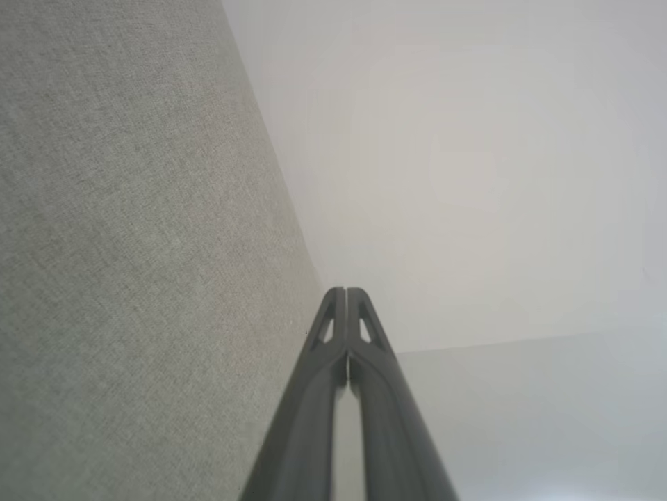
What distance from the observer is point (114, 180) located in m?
0.175

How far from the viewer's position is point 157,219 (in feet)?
0.652

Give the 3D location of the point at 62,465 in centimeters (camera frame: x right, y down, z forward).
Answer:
(-10.8, 8.6, 13.8)

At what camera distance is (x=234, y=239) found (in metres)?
0.269

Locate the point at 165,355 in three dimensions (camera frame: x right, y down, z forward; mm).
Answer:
(-90, 57, 189)

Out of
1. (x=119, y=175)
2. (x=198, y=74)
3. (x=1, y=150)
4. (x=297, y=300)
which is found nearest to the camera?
(x=1, y=150)

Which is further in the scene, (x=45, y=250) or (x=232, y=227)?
(x=232, y=227)

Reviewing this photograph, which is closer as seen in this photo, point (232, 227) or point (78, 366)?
point (78, 366)

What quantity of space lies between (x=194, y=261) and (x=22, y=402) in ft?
0.361

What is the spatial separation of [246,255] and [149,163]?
0.346 ft

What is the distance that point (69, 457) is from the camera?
0.462 ft

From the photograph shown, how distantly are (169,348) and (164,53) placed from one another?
0.633 ft

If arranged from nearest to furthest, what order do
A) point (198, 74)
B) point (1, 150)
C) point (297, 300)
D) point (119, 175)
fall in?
point (1, 150) < point (119, 175) < point (198, 74) < point (297, 300)

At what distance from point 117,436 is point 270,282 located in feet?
0.564

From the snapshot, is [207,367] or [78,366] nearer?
[78,366]

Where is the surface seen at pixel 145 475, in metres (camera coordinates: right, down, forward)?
(-0.092, 0.110, 0.171)

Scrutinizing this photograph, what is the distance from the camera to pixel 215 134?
0.893 feet

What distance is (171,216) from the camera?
0.687 feet

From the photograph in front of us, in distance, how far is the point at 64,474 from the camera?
0.453 ft

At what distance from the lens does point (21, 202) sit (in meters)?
0.134

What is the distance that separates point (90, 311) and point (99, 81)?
0.384ft

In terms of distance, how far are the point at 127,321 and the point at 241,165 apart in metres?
0.173

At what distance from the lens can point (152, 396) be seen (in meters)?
0.179
